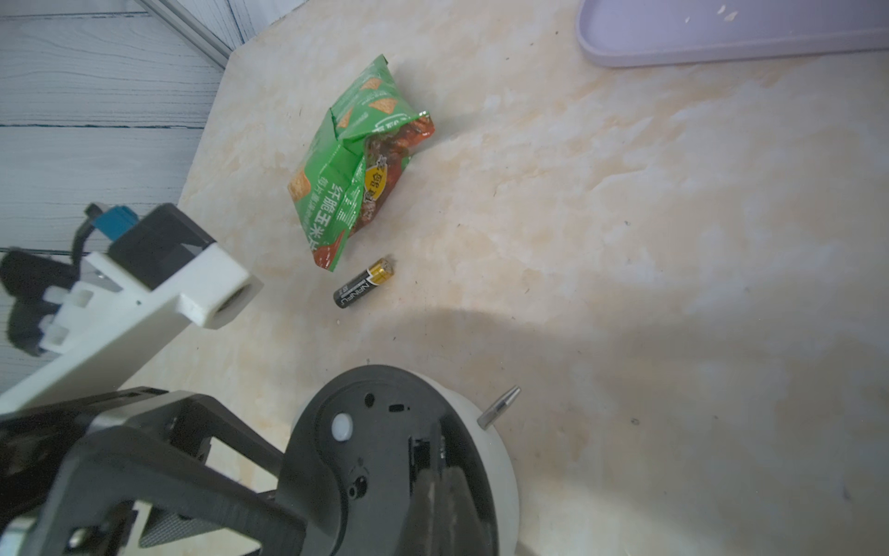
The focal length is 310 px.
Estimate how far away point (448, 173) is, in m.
0.22
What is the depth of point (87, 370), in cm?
11.6
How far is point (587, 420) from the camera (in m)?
0.14
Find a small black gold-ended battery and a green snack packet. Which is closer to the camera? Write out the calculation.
Small black gold-ended battery: at (364, 287), depth ~ 22.1 cm
Green snack packet: at (359, 159), depth ~ 19.6 cm
Comparison: 19.6 < 22.1
Answer: green snack packet
